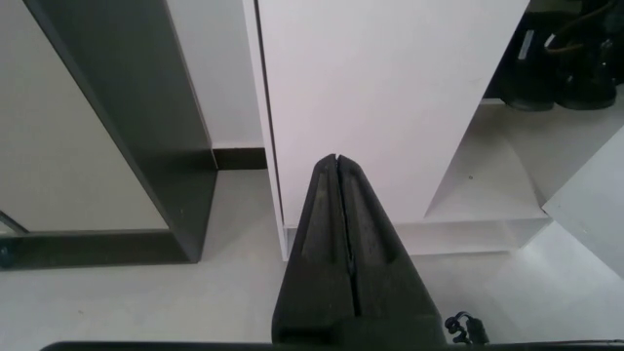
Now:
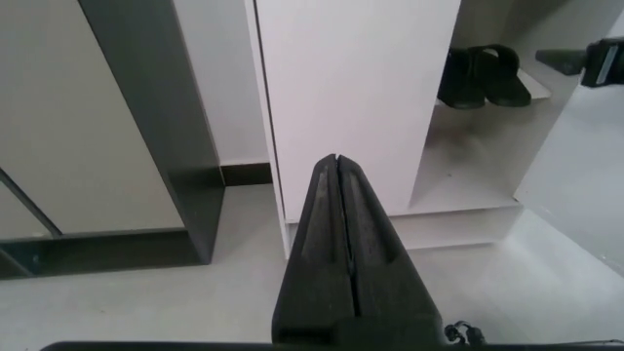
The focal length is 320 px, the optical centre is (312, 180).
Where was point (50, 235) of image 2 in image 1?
[14, 233]
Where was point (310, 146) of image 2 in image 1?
[318, 152]
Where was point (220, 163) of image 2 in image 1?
[212, 146]
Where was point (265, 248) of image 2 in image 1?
[261, 245]
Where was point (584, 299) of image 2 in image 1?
[604, 321]
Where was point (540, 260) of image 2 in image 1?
[559, 273]
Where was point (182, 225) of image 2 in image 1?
[165, 226]
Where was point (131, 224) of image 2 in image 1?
[107, 224]
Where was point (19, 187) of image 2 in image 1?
out of view
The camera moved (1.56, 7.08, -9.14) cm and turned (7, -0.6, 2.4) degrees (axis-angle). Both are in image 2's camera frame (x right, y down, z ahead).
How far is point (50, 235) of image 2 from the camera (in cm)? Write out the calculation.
Match in image 1: (14, 233)
Lens distortion: small
Without the rotation = (14, 233) rotated by (-7, 0.6, -2.4) degrees = (15, 286)
Parallax in y = 286 - 235 = 51 px
Pixels from centre = 286 - 180 = 106 px
Depth = (focal length * move down - pixels from centre * move ahead) / parallax = (320 * 7.08 - 106 * (-9.14)) / 51 = (2265.6 - (-968.84)) / 51 = 3234.44 / 51 = 63.4 cm
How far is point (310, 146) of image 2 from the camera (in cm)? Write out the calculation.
Match in image 1: (318, 152)
Lens distortion: small
Without the rotation = (318, 152) rotated by (-7, 0.6, -2.4) degrees = (321, 191)
Parallax in y = 191 - 146 = 45 px
Pixels from centre = 191 - 180 = 11 px
Depth = (focal length * move down - pixels from centre * move ahead) / parallax = (320 * 7.08 - 11 * (-9.14)) / 45 = (2265.6 - (-100.54)) / 45 = 2366.14 / 45 = 52.6 cm
